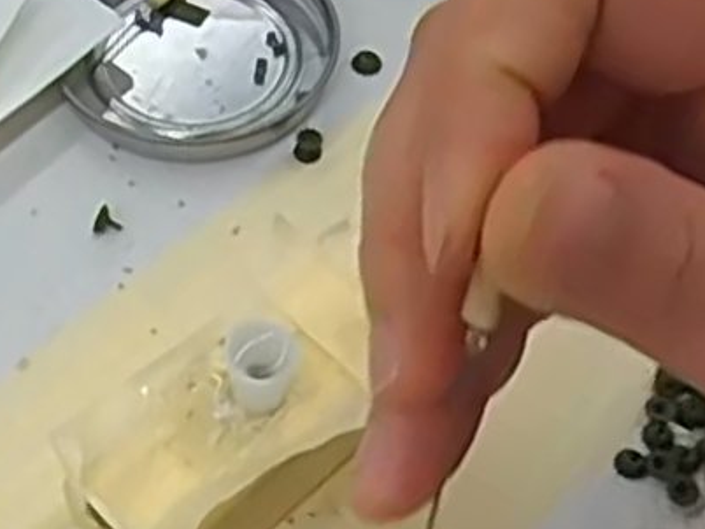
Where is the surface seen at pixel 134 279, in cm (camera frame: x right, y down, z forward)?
(-5.5, 0.4, 28.4)

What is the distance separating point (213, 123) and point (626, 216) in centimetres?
20.0

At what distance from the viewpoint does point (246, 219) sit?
0.296 metres

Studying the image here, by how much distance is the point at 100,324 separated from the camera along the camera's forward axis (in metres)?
0.276

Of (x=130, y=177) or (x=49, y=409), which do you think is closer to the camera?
(x=49, y=409)

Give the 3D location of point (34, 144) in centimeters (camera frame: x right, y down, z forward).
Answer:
(-8.6, -3.3, 30.5)

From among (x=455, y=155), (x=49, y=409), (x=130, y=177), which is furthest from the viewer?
(x=130, y=177)

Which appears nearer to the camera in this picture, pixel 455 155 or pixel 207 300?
pixel 455 155

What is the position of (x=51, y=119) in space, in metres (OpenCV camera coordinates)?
(-0.082, -0.040, 0.309)

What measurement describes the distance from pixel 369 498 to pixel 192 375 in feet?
0.291

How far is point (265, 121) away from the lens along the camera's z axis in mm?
315

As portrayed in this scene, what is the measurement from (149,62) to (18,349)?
0.329ft

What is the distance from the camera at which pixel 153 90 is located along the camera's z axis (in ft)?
1.042

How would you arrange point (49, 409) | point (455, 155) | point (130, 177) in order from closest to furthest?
1. point (455, 155)
2. point (49, 409)
3. point (130, 177)

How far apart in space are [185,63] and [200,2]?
0.081 ft

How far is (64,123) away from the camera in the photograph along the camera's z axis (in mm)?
309

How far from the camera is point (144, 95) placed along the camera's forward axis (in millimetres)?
317

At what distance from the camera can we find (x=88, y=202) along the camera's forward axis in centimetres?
29.5

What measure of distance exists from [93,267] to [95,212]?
1.5 cm

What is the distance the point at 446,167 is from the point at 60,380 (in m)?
0.162

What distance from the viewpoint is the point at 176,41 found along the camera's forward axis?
0.331m

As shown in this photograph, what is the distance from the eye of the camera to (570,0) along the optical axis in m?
0.130
